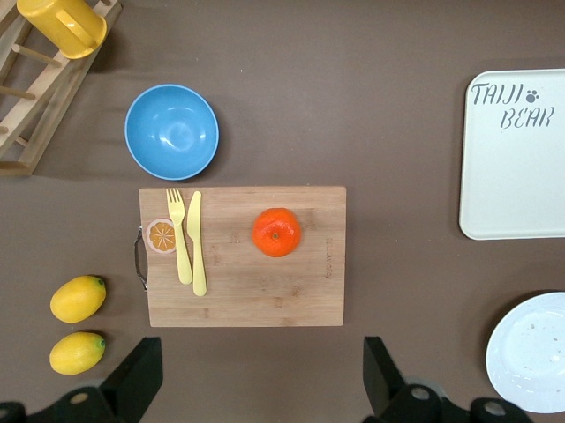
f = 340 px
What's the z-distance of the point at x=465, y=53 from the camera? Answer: Around 51.9 centimeters.
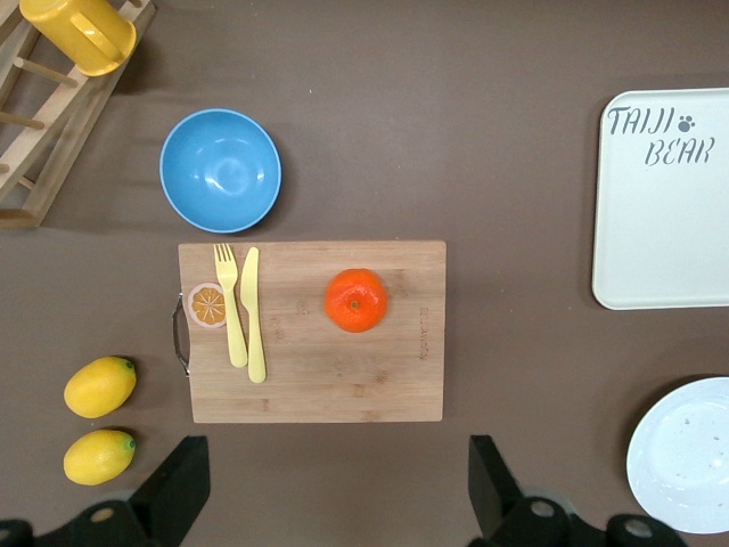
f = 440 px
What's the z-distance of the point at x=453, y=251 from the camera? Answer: Around 55.4 centimeters.
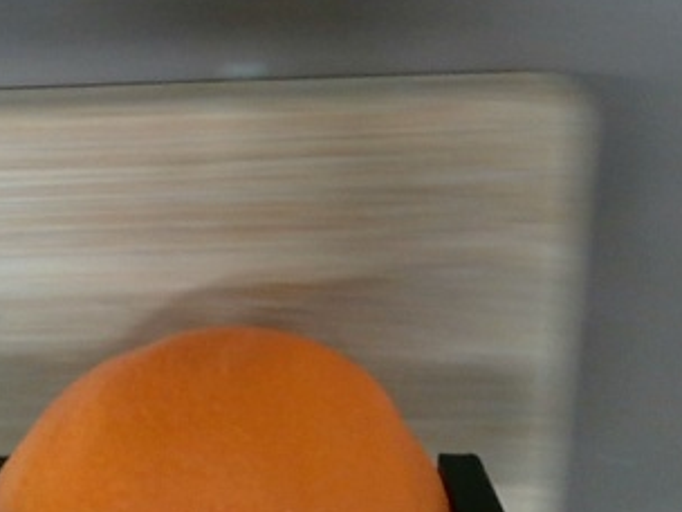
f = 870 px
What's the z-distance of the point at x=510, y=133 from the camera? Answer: Around 15.3 centimeters.
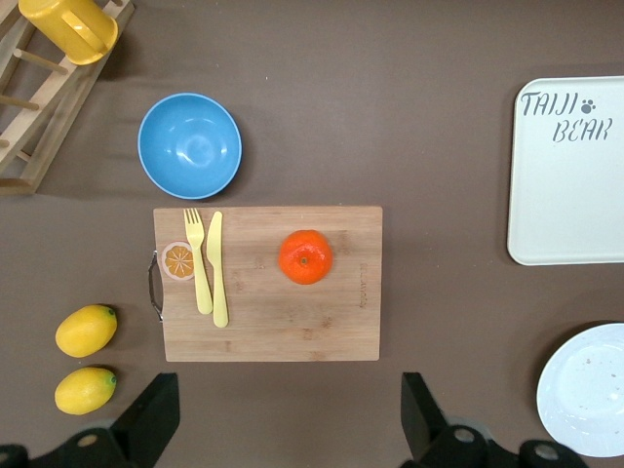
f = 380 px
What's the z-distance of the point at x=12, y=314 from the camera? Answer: Around 57.9 centimeters.
